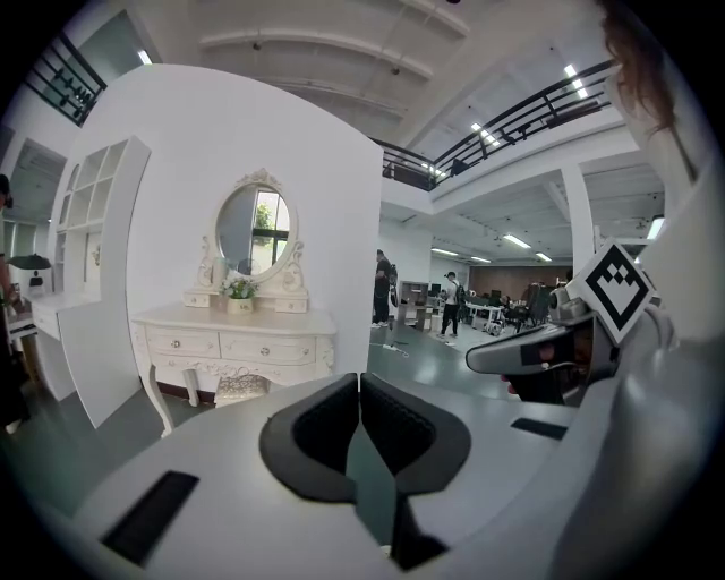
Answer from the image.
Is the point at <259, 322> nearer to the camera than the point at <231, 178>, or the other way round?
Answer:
Pretty sure it's the point at <259, 322>.
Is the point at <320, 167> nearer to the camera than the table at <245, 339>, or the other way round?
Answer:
Pretty sure it's the table at <245, 339>.
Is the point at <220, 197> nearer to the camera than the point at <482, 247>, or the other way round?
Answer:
Pretty sure it's the point at <220, 197>.
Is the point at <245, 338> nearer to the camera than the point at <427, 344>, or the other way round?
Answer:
Pretty sure it's the point at <245, 338>.
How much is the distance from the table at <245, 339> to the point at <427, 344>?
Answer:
Approximately 2.972 m.
